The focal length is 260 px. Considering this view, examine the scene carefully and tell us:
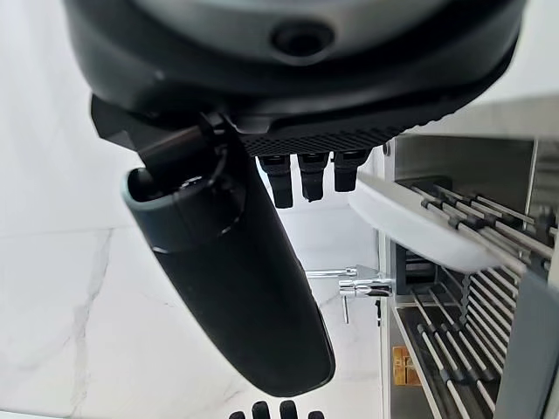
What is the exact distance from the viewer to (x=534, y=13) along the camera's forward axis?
0.386ft

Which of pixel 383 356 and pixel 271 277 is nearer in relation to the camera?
pixel 271 277

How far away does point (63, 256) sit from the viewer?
0.650 m

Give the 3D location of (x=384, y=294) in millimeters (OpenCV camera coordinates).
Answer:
(200, 144, 500)

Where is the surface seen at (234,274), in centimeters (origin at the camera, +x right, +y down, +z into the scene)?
(-1.0, 1.3, 6.1)

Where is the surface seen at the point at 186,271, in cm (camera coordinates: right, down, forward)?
(-2.1, 1.2, 6.0)

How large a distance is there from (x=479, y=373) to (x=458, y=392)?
0.034m

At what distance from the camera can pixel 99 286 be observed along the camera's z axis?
664mm

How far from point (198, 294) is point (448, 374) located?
36.8 cm

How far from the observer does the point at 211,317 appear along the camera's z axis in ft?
0.217

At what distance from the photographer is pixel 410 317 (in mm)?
452

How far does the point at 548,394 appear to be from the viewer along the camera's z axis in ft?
0.420

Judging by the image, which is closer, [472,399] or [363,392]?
[472,399]

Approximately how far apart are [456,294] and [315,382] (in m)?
0.400

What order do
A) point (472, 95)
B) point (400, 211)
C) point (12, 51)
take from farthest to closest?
1. point (12, 51)
2. point (400, 211)
3. point (472, 95)

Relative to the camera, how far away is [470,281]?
0.345m

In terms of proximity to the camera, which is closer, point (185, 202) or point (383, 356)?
point (185, 202)

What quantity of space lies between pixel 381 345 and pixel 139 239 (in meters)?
0.644

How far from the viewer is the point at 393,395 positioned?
0.590 meters

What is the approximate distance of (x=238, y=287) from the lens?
0.062m

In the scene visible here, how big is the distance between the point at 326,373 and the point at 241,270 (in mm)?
52

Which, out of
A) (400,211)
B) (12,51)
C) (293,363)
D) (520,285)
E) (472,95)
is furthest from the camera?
(12,51)

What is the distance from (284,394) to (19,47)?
82.8cm
